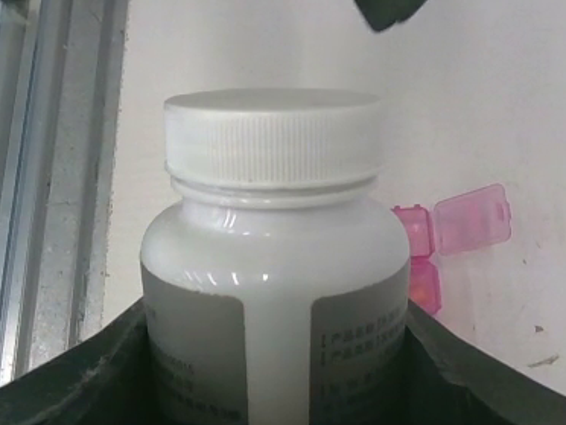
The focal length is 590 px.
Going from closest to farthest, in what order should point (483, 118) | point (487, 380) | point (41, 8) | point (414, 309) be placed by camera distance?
point (487, 380) → point (414, 309) → point (483, 118) → point (41, 8)

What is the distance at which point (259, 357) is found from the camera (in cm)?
9.3

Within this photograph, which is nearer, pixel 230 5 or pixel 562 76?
pixel 562 76

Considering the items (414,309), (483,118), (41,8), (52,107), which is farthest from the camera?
(41,8)

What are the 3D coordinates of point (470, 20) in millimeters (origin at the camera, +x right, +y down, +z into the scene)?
(112, -114, 355)

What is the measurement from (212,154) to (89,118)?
30.1 cm

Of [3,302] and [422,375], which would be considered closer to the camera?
[422,375]

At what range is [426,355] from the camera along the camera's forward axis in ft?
0.331

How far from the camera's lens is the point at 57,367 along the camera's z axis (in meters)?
0.094

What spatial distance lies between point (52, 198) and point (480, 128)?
252mm

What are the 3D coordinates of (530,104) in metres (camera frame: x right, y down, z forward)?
(0.139, -0.061, 0.334)

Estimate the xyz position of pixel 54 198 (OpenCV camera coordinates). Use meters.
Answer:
(-0.136, -0.008, 0.353)

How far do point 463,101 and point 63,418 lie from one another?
1.016ft

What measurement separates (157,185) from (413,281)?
6.12 inches

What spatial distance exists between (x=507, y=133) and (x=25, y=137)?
11.32 inches

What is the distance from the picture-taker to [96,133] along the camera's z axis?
1.192ft

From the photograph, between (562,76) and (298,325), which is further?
(562,76)

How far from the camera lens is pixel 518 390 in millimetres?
85

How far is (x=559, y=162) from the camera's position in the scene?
32.2 centimetres

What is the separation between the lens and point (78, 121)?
36.8 cm

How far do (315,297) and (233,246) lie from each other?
0.015m

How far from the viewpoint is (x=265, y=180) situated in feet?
0.296

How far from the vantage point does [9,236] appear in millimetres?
348
